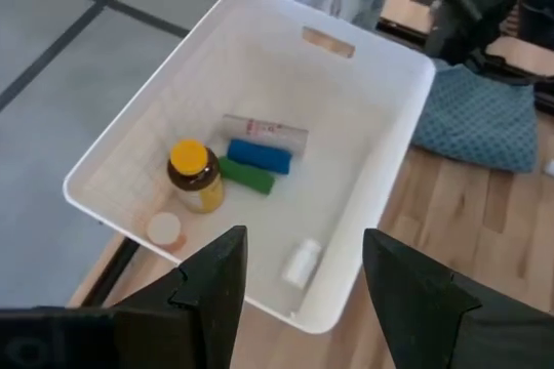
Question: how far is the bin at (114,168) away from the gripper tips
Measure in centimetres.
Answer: 34.4 centimetres

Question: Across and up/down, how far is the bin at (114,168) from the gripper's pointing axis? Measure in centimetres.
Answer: left 20.4 centimetres, down 5.5 centimetres

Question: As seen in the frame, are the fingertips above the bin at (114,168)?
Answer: no

